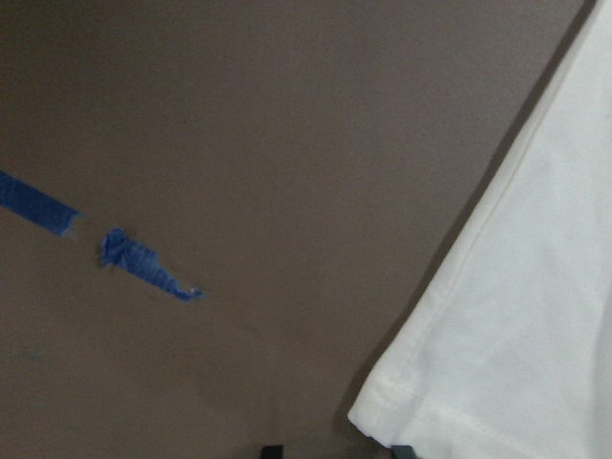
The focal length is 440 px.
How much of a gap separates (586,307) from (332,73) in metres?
0.131

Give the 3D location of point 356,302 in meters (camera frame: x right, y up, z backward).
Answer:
(0.018, -0.025, -0.161)

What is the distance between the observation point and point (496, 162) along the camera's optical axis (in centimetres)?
16.5

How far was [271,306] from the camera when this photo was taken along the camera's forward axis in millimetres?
157

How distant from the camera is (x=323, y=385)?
0.160 m

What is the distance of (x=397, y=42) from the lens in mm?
160

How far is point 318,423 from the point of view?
16.0 centimetres

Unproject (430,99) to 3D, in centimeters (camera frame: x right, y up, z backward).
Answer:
(4.5, 4.8, -16.2)

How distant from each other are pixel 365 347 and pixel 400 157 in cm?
7.0

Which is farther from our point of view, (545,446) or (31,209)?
(545,446)

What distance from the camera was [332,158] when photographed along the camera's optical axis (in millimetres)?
159

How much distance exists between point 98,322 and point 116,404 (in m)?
0.029

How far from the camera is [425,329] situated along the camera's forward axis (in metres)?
0.163

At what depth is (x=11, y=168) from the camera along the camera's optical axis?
0.481 ft

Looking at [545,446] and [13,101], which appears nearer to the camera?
[13,101]

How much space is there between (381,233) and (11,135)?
5.09 inches

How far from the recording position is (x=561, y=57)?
16.8 cm

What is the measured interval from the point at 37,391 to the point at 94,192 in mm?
70

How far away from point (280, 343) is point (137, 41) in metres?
0.115

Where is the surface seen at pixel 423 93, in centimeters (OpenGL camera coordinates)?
(4.2, 5.1, -16.2)
